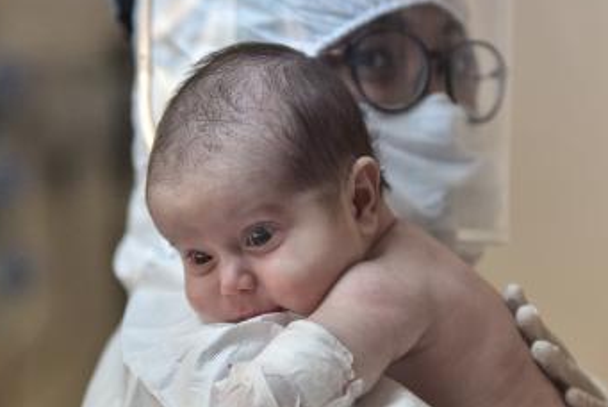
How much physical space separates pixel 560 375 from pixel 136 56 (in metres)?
0.38

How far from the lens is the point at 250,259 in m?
0.67

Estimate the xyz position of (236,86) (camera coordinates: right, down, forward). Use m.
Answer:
(-0.04, -0.06, 0.67)

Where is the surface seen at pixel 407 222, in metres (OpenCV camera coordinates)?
(0.07, 0.01, 0.82)

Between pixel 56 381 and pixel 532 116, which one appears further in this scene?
pixel 56 381

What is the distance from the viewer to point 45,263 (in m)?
1.87

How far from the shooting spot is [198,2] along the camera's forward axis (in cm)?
86

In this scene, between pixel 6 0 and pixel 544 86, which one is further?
pixel 6 0

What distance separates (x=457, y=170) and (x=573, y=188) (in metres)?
0.11

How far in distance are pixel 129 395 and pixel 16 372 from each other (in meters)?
1.22

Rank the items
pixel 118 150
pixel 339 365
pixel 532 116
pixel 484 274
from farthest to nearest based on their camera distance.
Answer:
pixel 118 150 > pixel 532 116 > pixel 484 274 > pixel 339 365

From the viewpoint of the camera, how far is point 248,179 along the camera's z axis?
65 centimetres

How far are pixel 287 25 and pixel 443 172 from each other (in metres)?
0.16

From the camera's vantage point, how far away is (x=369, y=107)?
87 centimetres

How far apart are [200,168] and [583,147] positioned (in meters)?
0.42

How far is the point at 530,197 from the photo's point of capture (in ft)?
3.01

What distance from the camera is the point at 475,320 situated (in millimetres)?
720

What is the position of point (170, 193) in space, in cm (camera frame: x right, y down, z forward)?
(-7, -1, 67)

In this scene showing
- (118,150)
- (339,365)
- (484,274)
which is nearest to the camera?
(339,365)

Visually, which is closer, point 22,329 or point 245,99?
point 245,99

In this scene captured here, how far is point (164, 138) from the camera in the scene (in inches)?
27.2

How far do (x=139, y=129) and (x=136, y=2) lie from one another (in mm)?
102

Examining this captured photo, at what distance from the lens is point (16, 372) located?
189 centimetres
